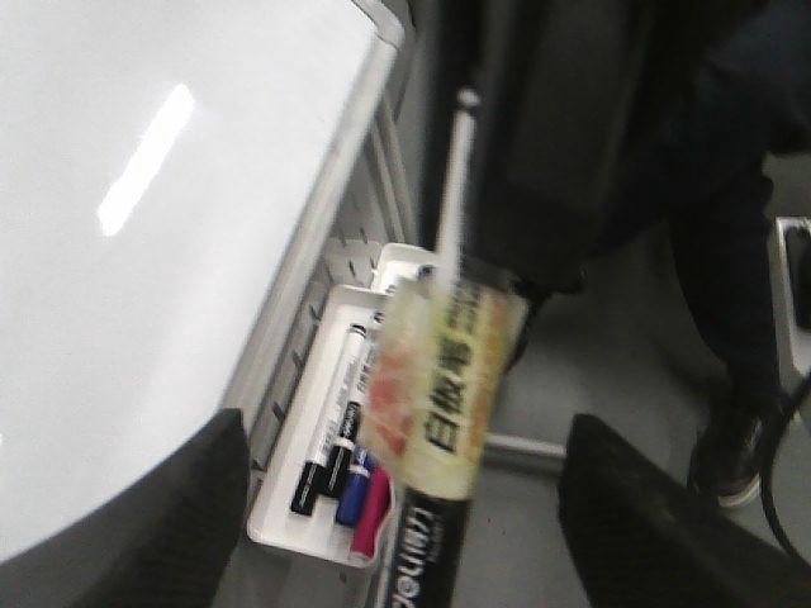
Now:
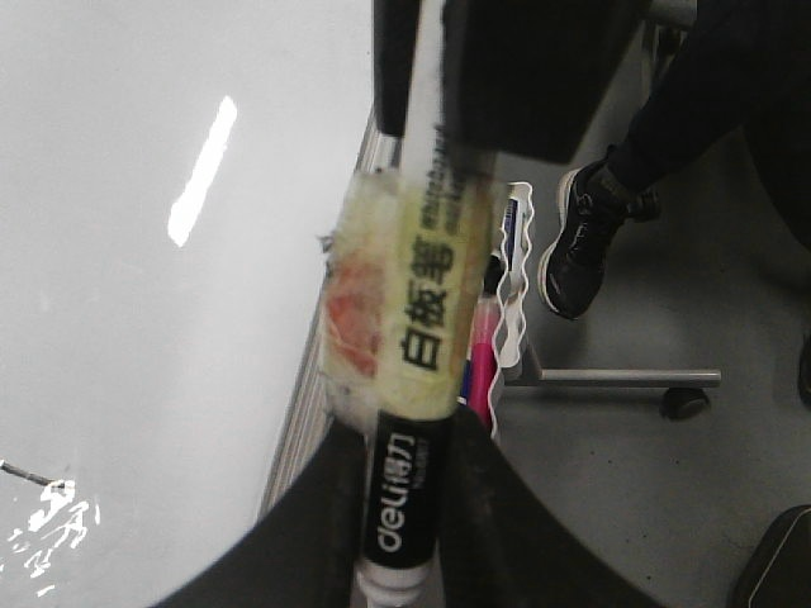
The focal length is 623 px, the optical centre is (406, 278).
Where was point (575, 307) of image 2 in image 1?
hidden
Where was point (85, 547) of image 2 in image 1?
out of view
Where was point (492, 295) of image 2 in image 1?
hidden
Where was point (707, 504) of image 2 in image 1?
hidden
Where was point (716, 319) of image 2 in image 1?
[622, 403]
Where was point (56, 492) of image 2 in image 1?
out of view
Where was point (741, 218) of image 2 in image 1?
[658, 309]
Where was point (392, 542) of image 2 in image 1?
moved
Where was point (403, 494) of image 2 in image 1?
moved
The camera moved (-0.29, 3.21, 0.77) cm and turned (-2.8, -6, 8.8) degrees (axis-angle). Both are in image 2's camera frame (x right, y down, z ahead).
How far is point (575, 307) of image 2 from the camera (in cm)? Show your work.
Same point in image 1: hidden, so can't triangulate
Estimated depth: about 116.1 cm
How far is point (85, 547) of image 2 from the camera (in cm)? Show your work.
Same point in image 1: out of view, so can't triangulate
Estimated depth: about 20.3 cm
